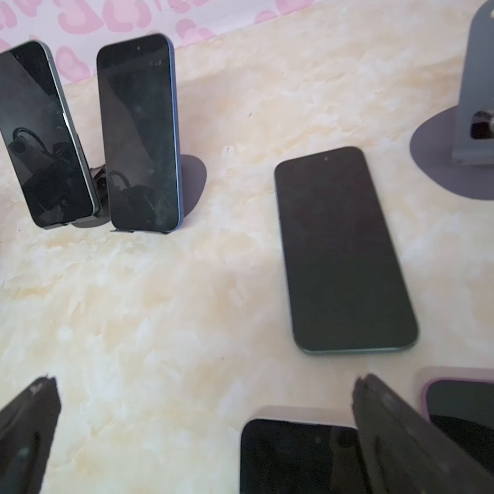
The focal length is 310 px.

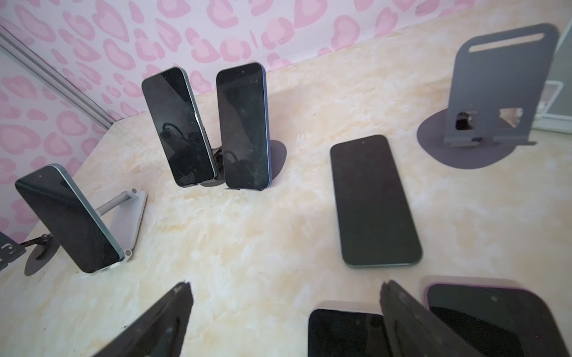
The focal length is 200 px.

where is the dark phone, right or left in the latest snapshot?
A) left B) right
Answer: B
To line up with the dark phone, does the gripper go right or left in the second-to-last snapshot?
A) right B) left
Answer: A
